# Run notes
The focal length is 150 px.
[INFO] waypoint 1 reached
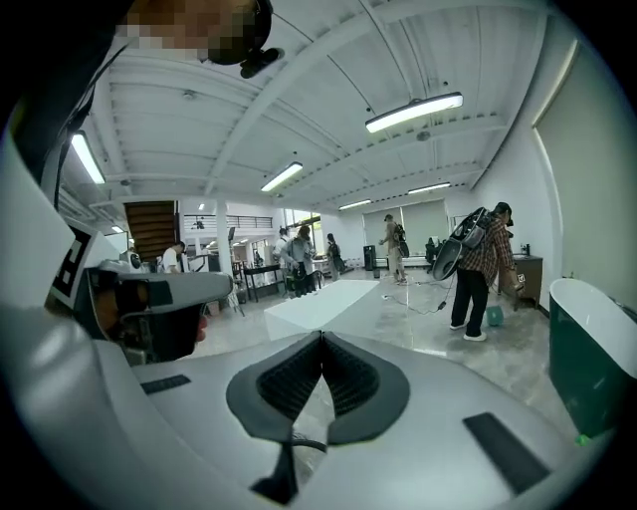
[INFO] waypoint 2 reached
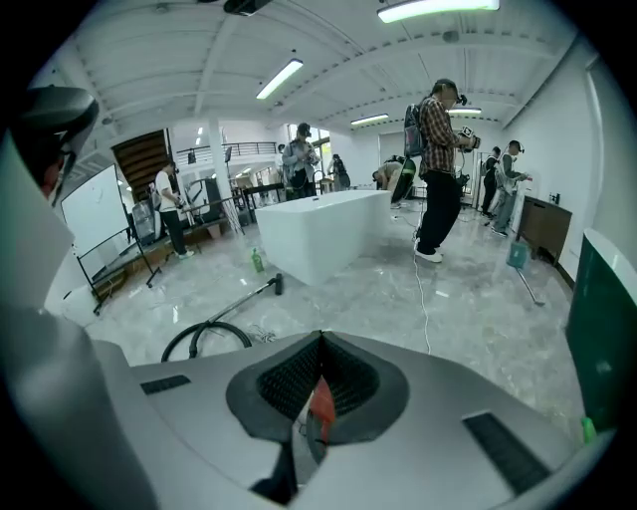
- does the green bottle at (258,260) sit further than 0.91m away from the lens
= Yep.
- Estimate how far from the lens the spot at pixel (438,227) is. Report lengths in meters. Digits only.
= 1.10
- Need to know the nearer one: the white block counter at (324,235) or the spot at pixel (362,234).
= white block counter at (324,235)
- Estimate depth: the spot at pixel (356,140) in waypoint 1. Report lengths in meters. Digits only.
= 2.17
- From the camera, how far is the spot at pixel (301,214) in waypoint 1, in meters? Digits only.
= 5.20
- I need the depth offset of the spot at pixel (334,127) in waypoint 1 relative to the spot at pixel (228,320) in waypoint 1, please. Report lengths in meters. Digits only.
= -0.74
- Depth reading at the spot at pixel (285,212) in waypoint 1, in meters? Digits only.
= 5.16
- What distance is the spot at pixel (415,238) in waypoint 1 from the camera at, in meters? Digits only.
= 4.70
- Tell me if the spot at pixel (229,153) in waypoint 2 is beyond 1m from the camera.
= Yep.
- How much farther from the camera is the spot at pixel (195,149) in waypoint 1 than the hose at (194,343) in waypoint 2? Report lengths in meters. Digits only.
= 1.00
